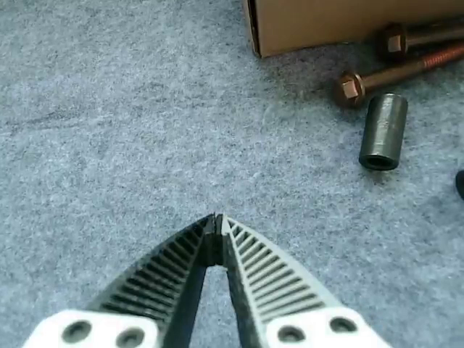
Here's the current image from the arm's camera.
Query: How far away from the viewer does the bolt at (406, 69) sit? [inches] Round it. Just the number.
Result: 6
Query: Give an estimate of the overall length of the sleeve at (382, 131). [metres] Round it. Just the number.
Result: 0.04
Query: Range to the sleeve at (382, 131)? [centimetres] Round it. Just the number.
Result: 15
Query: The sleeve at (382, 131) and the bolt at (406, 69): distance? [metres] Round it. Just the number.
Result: 0.04
